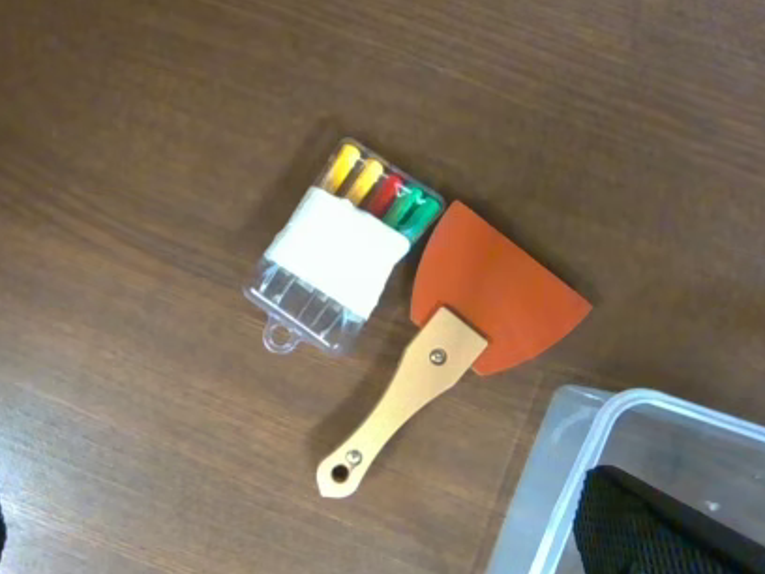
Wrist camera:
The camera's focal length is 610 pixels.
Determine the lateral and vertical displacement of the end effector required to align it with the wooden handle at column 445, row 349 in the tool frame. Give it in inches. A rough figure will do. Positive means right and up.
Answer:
3, -4
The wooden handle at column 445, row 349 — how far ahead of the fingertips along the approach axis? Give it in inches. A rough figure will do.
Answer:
9
